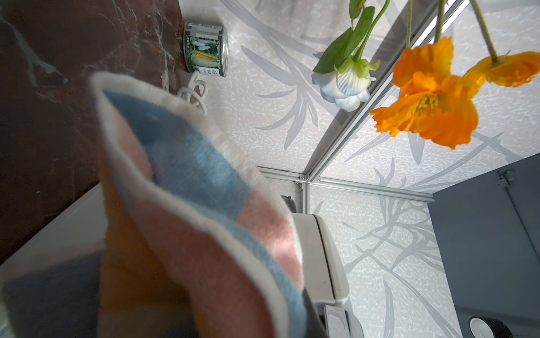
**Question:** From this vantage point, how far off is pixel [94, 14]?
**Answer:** ~154 millimetres

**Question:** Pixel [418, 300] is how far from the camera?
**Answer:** ~694 millimetres

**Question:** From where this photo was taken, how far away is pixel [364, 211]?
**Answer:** ~810 millimetres

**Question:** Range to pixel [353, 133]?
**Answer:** ~493 millimetres

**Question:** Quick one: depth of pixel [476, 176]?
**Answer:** ~693 millimetres

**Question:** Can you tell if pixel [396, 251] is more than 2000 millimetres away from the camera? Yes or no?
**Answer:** No

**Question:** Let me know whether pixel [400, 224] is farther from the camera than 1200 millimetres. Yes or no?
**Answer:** No

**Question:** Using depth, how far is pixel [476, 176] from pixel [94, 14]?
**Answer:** ~1063 millimetres

